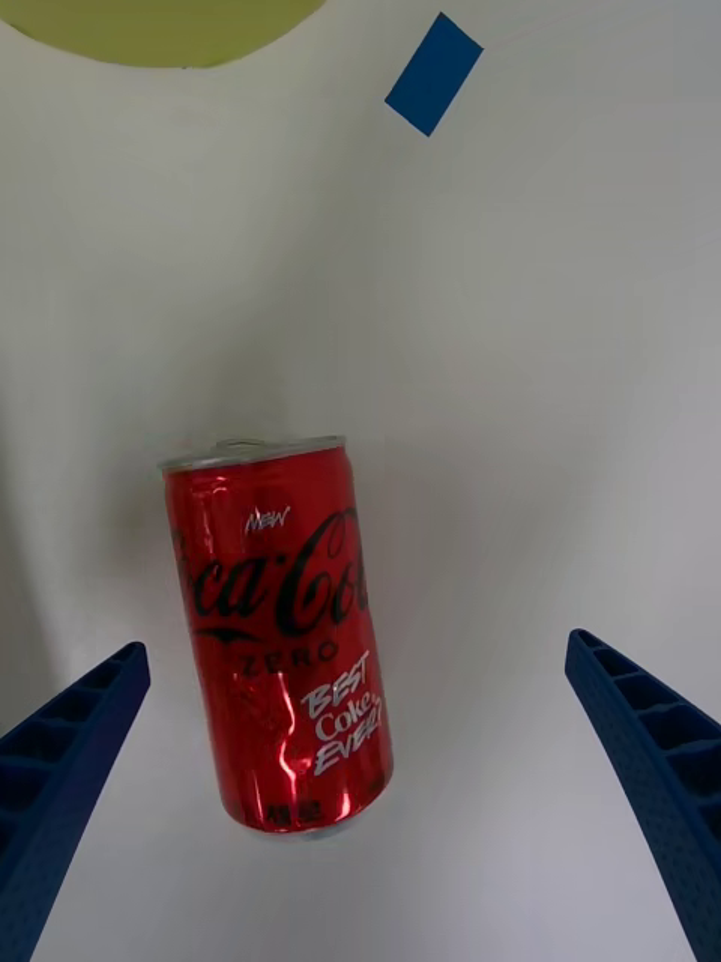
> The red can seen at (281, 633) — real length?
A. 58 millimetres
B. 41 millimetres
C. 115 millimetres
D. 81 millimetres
C
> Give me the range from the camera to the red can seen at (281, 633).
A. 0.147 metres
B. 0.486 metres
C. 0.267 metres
A
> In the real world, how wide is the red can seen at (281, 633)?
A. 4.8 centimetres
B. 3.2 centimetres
A
